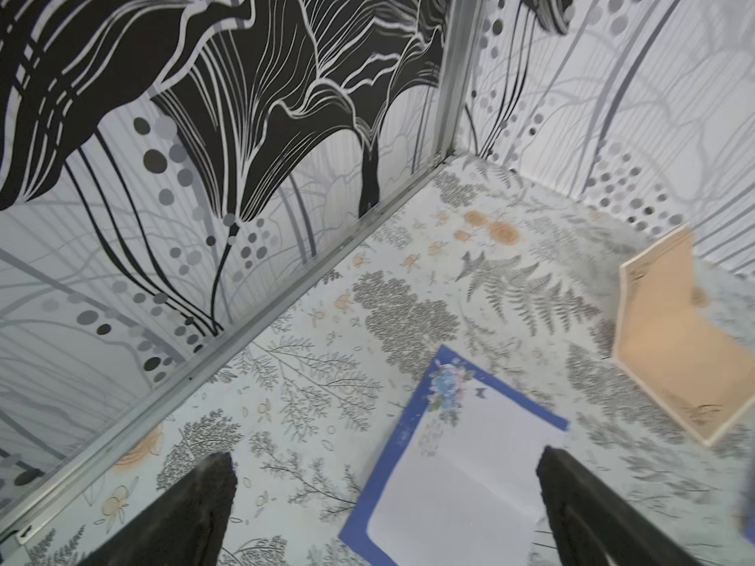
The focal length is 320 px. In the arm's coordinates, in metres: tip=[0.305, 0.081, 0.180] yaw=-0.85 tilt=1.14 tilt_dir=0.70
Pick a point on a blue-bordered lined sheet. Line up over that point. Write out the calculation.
Blue-bordered lined sheet: pixel (449, 503)
Spot straight below the gripper: (372, 518)
Error right in the picture ≈ 0.058 m
Error up in the picture ≈ 0.008 m
Picture right, in the arm's axes = (cos(yaw), sin(yaw)) = (cos(-0.85), sin(-0.85)) = (0.660, -0.751)
Picture up, in the arm's axes = (-sin(yaw), cos(yaw)) = (0.751, 0.660)
Move = error right * picture right + error up * picture up = 0.058 * (0.660, -0.751) + 0.008 * (0.751, 0.660) = (0.044, -0.038) m
Target = tip + move = (0.305, 0.081) + (0.044, -0.038) = (0.349, 0.043) m
Distance to move = sqrt(0.044^2 + (-0.038)^2) = 0.058 m
Lined up already (within 0.02 m)? 0.058 >= 0.02, so no
